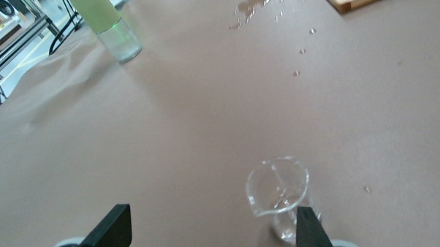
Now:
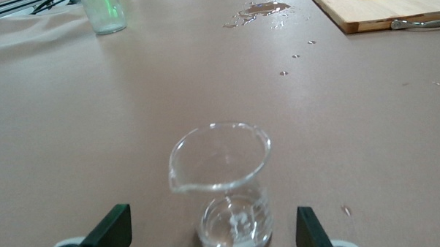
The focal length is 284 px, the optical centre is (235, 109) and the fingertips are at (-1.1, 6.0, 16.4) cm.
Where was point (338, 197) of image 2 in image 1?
[360, 180]
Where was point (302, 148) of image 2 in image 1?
[326, 145]
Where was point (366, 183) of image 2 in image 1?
[379, 164]
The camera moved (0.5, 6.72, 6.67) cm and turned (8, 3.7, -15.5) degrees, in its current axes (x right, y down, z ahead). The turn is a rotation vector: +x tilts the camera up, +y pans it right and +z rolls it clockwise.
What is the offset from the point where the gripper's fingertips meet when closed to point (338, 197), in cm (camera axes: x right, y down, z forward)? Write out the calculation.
Match in image 1: (360, 180)
Lens distortion: small
With the camera's turn undone = (360, 180) rotated by (-8, -3.7, 15.5) degrees = (316, 251)
Disparity in y = 251 − 197 = 54 px
Pixels from centre = 251 − 109 = 142 px
Depth = (focal length × move down − pixels from centre × move ahead) ÷ disparity = (284 × 6.72 − 142 × 6.67) ÷ 54 = (1908.48 − 947.14) ÷ 54 = 961.34 ÷ 54 = 17.8 cm
Right of the camera ≈ 6.6 cm
Down from the camera ≈ 5.6 cm
From the fingertips = (right, down, depth) − fingertips = (6.6, 5.6, 17.8) − (-1.1, 6.0, 16.4) = (7.7, -0.4, 1.4) cm
If I closed now, would that point be between the fingertips? no
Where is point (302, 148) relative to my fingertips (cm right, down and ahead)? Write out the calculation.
Match in image 1: (326, 145)
Lens distortion: small
With the camera's turn undone = (326, 145) rotated by (-8, -3.7, 15.5) degrees = (291, 206)
Disparity in y = 206 − 148 = 58 px
Pixels from centre = 206 − 109 = 97 px
Depth = (focal length × move down − pixels from centre × move ahead) ÷ disparity = (284 × 6.72 − 97 × 6.67) ÷ 58 = (1908.48 − 646.99) ÷ 58 = 1261.49 ÷ 58 = 21.7 cm
Right of the camera = (x − centre x) × depth ÷ focal length = (302 − 235) × 21.7 ÷ 284 = 5.1 cm
Down from the camera = (y − centre y) × depth ÷ focal length = (148 − 109) × 21.7 ÷ 284 = 3.0 cm
From the fingertips = (right, down, depth) − fingertips = (5.1, 3.0, 21.7) − (-1.1, 6.0, 16.4) = (6.2, -3.0, 5.3) cm
If I closed now, would that point be between the fingertips? no
